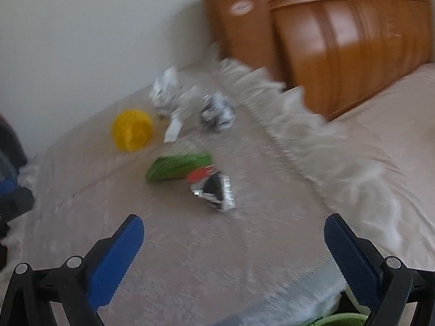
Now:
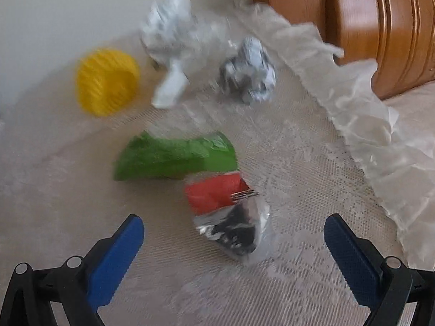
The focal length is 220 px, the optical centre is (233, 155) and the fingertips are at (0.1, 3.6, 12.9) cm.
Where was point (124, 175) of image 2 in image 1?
[153, 179]
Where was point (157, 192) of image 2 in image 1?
[173, 187]
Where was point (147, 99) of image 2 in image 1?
[159, 138]
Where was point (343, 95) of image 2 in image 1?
[277, 115]
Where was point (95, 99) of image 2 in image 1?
[126, 141]
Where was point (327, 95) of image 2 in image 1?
[268, 117]
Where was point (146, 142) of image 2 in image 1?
[163, 159]
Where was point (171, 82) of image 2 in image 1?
[173, 126]
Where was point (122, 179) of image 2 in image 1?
[152, 181]
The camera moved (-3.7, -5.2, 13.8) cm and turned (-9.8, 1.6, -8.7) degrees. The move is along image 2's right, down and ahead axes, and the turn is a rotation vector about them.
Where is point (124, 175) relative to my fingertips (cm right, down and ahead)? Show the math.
In image 1: (153, 179)
Lens distortion: noticeable, but triangulation still works here
Corrected for the turn = (153, 179) rotated by (9.8, -1.6, 8.7) degrees = (146, 128)
Disparity in y = 128 - 175 = -47 px
Pixels from centre = 128 - 155 = -27 px
Depth = (focal length * move down - pixels from centre * move ahead) / disparity = (220 * (-5.2) - (-27) * 13.8) / (-47) = (-1144 - (-372.6)) / (-47) = -771.4 / (-47) = 16.4 cm
Right of the camera ≈ -9.0 cm
Down from the camera ≈ 1.6 cm
Offset = (right, down, depth) - fingertips = (-9.0, 1.6, 16.4) - (0.1, 3.6, 12.9) = (-9.1, -2.0, 3.5) cm
If I closed now, would that point be between the fingertips? no
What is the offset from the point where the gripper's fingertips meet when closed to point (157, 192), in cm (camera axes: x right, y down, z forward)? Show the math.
In image 1: (173, 187)
Lens distortion: small
Corrected for the turn = (173, 187) rotated by (9.8, -1.6, 8.7) degrees = (165, 139)
Disparity in y = 139 - 192 = -53 px
Pixels from centre = 139 - 155 = -16 px
Depth = (focal length * move down - pixels from centre * move ahead) / disparity = (220 * (-5.2) - (-16) * 13.8) / (-53) = (-1144 - (-220.8)) / (-53) = -923.2 / (-53) = 17.4 cm
Right of the camera ≈ -6.3 cm
Down from the camera ≈ 3.1 cm
Offset = (right, down, depth) - fingertips = (-6.3, 3.1, 17.4) - (0.1, 3.6, 12.9) = (-6.4, -0.5, 4.5) cm
If I closed now, would that point be between the fingertips? no
